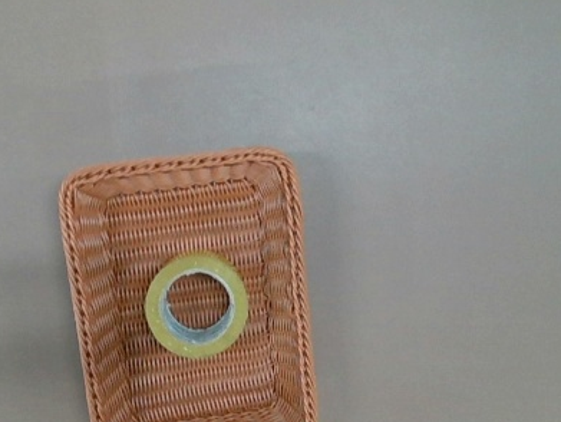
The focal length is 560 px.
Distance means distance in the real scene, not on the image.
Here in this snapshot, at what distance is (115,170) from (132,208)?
0.066 m

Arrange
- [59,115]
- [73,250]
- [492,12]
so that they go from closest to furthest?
[73,250], [59,115], [492,12]

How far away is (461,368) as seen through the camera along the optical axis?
26.46 inches

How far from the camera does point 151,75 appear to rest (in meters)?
0.607

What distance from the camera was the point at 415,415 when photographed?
67.0 cm

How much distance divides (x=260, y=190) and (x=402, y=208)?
16.5 cm

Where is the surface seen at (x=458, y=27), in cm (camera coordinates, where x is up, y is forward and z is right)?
(19.8, 64.3, 19.2)

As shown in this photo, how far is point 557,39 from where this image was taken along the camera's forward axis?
25.86 inches

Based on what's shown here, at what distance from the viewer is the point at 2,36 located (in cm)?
58.5

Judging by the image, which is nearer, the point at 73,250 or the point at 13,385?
the point at 73,250

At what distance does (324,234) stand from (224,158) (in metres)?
0.151

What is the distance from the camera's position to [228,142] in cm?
62.3

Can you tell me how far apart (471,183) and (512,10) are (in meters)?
0.189

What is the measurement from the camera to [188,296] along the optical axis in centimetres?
63.0

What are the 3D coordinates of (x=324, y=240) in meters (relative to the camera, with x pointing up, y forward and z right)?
(-0.035, 0.643, 0.050)

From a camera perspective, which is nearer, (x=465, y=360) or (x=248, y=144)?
(x=248, y=144)

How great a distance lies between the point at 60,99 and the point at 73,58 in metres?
0.046

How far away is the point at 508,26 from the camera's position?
2.131 ft

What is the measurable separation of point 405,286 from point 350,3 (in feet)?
1.049

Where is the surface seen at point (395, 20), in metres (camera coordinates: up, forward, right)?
(0.205, 0.635, 0.123)

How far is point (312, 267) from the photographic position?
0.643 metres

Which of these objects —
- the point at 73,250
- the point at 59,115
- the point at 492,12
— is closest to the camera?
the point at 73,250

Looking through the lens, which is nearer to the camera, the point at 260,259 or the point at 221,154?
the point at 221,154
